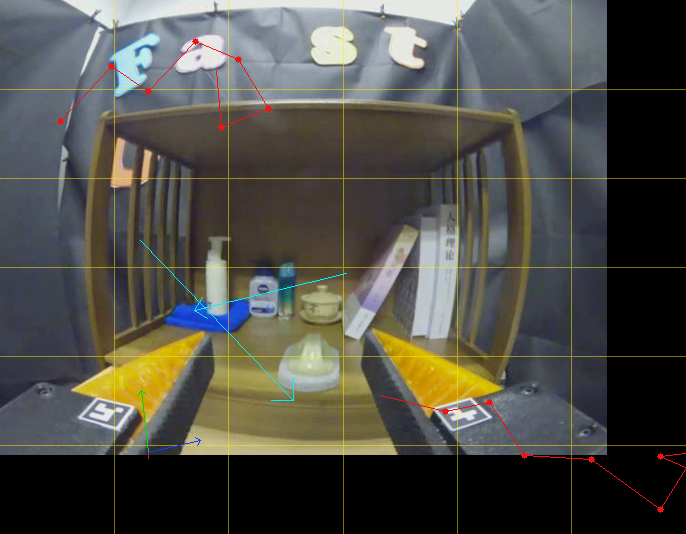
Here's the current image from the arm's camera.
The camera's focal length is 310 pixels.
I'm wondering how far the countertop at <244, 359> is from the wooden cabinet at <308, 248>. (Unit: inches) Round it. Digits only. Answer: 11
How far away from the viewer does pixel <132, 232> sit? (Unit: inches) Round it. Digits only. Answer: 16
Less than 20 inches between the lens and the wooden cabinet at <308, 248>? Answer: Nope
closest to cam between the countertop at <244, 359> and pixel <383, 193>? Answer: countertop at <244, 359>
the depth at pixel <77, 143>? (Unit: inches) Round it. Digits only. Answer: 36
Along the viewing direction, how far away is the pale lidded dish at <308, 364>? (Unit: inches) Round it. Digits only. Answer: 12
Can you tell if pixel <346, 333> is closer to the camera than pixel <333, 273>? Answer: Yep
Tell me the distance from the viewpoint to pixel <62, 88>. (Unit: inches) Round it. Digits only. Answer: 32
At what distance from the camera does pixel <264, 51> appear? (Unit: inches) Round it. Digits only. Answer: 39
